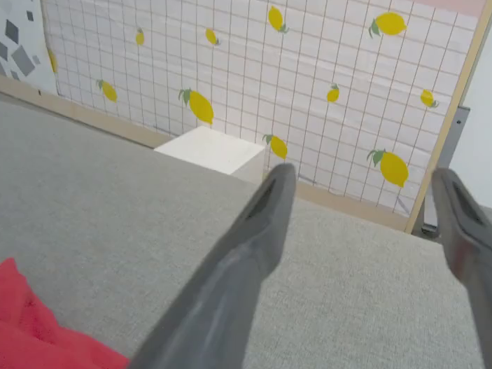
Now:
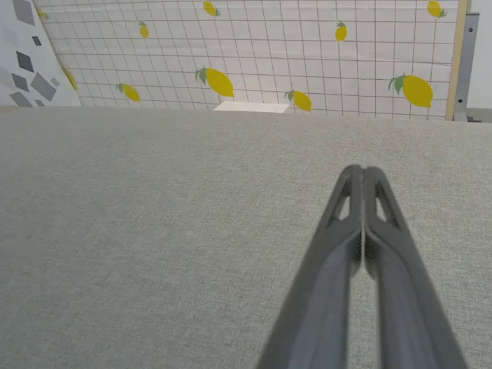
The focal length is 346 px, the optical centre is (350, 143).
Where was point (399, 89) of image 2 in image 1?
[376, 162]
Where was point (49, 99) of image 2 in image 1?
[25, 73]
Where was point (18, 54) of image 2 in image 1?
[8, 22]
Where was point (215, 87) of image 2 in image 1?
[196, 111]
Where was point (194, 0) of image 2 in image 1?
[198, 24]
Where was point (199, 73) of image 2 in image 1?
[183, 93]
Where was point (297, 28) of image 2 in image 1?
[291, 78]
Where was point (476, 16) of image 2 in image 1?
[467, 111]
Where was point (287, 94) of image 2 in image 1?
[265, 137]
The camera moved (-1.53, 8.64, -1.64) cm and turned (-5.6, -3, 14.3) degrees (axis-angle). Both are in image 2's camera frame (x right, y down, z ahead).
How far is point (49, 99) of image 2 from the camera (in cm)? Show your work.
In image 1: (25, 73)
Lens distortion: too large to triangulate
Depth by eye ≈ 124.1 cm
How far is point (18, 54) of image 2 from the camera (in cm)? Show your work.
In image 1: (8, 22)
Lens distortion: too large to triangulate
Depth by eye ≈ 115.4 cm
